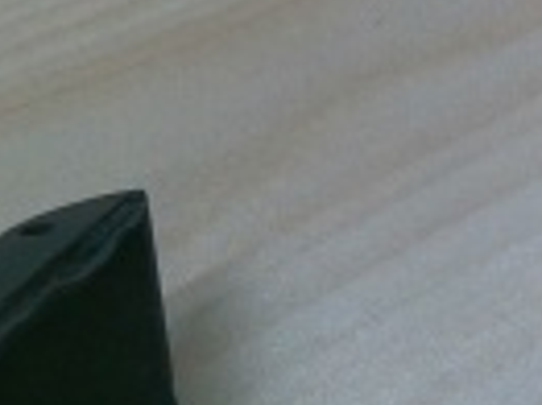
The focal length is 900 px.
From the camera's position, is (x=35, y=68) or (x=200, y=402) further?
(x=35, y=68)

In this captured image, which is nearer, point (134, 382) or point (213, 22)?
point (134, 382)

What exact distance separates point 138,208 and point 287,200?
0.03 meters

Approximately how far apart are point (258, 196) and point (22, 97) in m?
0.04

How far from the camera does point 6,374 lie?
0.07 m

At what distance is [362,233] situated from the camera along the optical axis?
0.11 metres

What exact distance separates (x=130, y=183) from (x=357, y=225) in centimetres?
2.9

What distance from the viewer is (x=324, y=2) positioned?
0.404 feet

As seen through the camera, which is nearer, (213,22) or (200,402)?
(200,402)

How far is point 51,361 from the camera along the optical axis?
0.07 metres

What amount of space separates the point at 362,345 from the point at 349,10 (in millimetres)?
46

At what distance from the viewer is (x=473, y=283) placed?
0.334 ft

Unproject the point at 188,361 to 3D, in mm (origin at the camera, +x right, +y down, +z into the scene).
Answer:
(-8, 18, 106)

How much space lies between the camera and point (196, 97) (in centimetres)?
12.1

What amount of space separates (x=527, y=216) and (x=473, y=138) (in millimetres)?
13

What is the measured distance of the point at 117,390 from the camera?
3.26 inches

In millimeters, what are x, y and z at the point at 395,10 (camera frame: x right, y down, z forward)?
(17, -26, 120)

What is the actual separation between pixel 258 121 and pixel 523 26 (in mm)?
37

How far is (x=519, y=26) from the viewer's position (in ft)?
0.38

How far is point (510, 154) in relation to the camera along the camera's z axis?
0.352 feet

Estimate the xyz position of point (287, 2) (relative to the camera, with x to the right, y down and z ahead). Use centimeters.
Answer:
(0.3, -2.7, 12.5)
